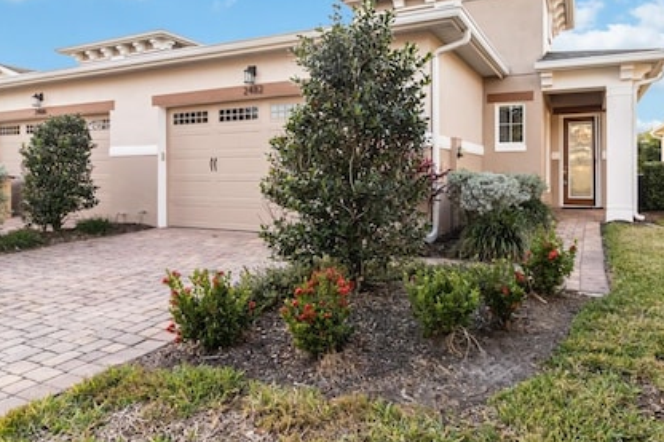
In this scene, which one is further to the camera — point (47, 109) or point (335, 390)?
point (47, 109)

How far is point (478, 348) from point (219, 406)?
5.63 ft

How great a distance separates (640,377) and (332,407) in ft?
5.98

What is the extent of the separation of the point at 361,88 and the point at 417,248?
1554mm

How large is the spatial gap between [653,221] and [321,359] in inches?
363

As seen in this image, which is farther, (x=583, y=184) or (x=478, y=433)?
(x=583, y=184)

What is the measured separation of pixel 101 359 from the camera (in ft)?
11.4

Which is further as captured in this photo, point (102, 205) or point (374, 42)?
point (102, 205)

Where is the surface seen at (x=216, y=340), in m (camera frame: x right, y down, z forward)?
(-0.78, 0.80, 3.40)

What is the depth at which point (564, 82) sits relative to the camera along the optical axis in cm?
949

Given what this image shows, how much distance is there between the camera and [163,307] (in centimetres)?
472

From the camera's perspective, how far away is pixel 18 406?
2844 millimetres

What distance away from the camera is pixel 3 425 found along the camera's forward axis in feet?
8.47

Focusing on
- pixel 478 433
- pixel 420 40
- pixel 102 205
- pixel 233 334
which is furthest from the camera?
pixel 102 205

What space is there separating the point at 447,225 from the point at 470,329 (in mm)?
4621

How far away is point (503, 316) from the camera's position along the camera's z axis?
3587 millimetres

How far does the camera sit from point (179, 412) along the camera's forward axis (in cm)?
262

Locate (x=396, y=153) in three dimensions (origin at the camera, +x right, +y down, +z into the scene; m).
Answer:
(0.60, -0.62, 4.38)

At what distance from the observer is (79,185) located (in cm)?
897

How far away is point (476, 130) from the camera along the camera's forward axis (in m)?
9.64

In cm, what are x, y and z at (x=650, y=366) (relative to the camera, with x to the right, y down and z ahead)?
(193, 87, 295)

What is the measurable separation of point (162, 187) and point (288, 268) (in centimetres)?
597

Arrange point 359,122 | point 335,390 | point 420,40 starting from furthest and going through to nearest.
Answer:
point 420,40 > point 359,122 > point 335,390
